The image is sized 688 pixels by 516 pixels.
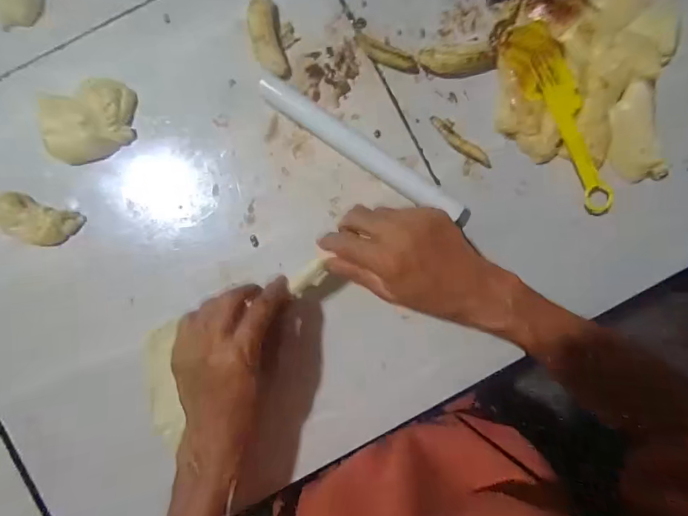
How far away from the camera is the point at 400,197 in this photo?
0.39m

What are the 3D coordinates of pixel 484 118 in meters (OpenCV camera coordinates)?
(0.142, -0.140, 0.397)

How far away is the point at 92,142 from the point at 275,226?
189mm

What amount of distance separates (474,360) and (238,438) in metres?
0.27

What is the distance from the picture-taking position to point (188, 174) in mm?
396

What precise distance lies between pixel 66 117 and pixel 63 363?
27.2 centimetres

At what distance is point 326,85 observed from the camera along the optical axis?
0.40 metres

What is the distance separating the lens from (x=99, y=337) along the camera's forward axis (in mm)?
490

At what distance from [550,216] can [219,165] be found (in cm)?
34.0

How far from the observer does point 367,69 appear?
401 millimetres

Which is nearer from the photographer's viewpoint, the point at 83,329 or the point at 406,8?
the point at 406,8

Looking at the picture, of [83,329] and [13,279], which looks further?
[83,329]

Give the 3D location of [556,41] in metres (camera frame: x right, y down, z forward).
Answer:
(0.206, -0.210, 0.383)

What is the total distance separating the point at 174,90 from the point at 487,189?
33.1 centimetres

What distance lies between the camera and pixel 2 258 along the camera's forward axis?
39.2 cm

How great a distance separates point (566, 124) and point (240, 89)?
32.4 cm

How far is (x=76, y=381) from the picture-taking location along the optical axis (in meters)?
0.46

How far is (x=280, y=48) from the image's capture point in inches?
15.45

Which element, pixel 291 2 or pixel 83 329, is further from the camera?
pixel 83 329

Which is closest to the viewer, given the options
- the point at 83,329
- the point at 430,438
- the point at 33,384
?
the point at 430,438

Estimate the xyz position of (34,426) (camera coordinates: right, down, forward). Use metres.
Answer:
(-0.327, 0.178, 0.418)

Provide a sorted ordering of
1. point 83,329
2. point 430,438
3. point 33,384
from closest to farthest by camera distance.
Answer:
point 430,438 < point 33,384 < point 83,329

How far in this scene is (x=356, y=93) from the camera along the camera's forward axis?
0.40 meters
